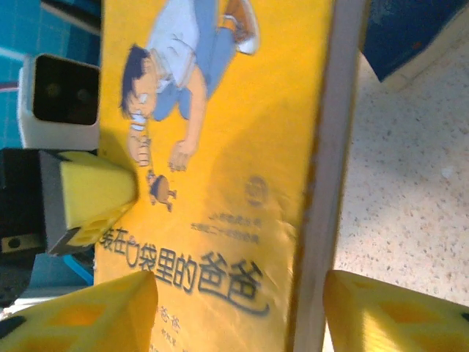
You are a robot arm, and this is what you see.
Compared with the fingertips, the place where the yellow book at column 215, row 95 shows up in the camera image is higher.
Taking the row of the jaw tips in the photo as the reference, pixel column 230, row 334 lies below it.
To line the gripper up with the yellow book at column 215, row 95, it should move 0.9 centimeters to the left and 5.3 centimeters up.
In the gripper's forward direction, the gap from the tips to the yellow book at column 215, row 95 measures 3.8 centimeters.
